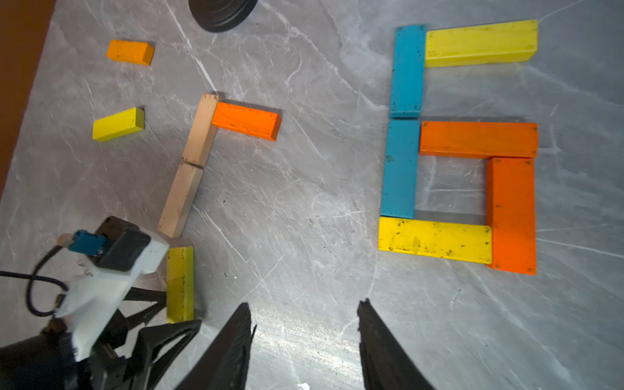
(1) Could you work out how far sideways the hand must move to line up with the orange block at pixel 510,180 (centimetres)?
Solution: 17.5 centimetres to the right
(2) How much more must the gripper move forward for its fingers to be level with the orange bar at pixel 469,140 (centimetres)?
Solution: approx. 13.7 centimetres
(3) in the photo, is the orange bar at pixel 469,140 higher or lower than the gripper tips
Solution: higher
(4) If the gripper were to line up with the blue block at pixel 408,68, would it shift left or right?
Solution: right
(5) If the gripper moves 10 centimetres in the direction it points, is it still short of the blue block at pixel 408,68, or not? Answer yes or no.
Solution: yes
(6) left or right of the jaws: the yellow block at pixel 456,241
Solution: right
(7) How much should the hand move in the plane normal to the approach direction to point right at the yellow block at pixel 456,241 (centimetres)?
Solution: 13.1 centimetres to the right, then 3.5 centimetres down
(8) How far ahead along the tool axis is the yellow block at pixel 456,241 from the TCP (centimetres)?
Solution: approx. 9.2 centimetres
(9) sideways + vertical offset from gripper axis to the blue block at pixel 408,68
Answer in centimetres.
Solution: 10.3 centimetres to the right, then 9.2 centimetres up
